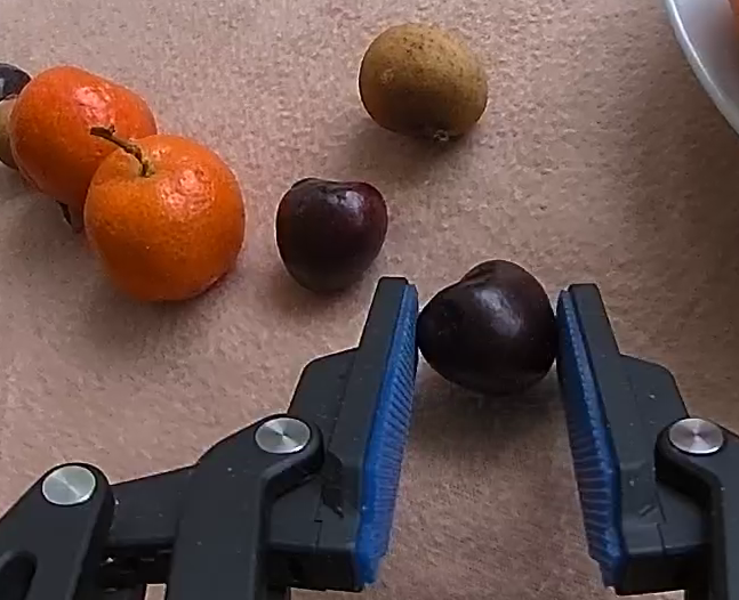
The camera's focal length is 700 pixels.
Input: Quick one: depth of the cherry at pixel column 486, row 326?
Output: 0.120 m
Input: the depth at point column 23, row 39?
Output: 0.236 m
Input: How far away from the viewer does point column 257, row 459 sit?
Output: 0.084 m
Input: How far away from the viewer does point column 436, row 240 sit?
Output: 0.152 m
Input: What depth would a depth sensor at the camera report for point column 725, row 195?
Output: 0.135 m
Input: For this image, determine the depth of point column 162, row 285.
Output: 0.148 m
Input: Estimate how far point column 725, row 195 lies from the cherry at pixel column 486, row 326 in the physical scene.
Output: 0.063 m
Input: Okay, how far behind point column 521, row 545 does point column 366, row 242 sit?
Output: 0.026 m
